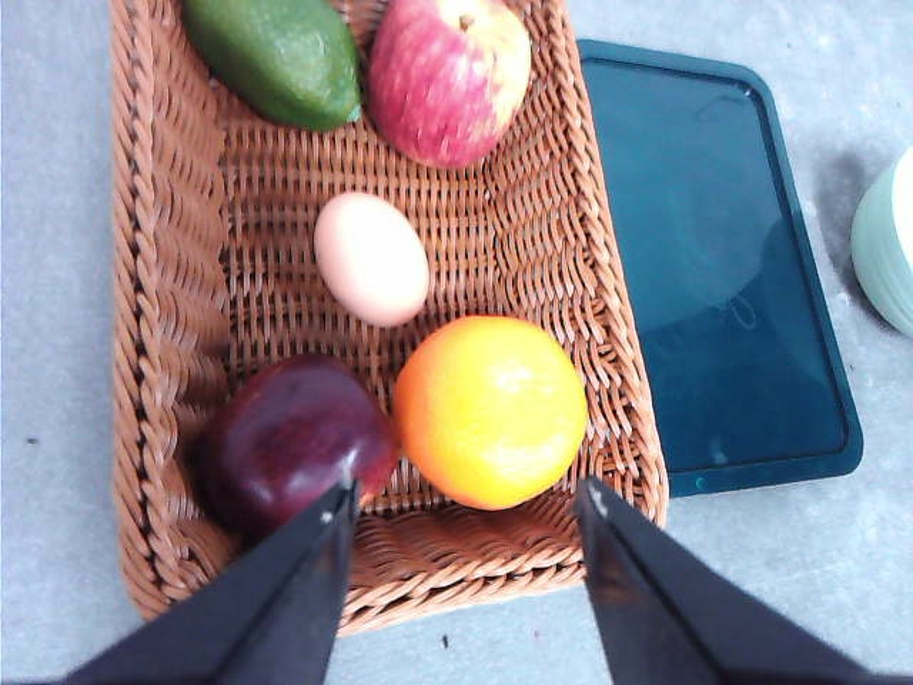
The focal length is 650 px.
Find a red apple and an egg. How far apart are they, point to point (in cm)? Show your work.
Red apple: pixel (448, 80), depth ≈ 26.7 cm
Egg: pixel (370, 259), depth ≈ 26.1 cm
Gap across the image ≈ 8.0 cm
Depth gap = 26.7 - 26.1 = 0.6 cm
Distance = √(gap across the image² + depth gap²) = √(8.0² + 0.6²) = 8.0 cm
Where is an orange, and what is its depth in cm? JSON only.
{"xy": [490, 411], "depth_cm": 23.9}
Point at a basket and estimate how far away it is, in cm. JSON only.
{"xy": [171, 358], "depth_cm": 22.3}
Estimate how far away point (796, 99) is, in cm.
46.3
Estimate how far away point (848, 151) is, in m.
0.47
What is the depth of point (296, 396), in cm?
21.6
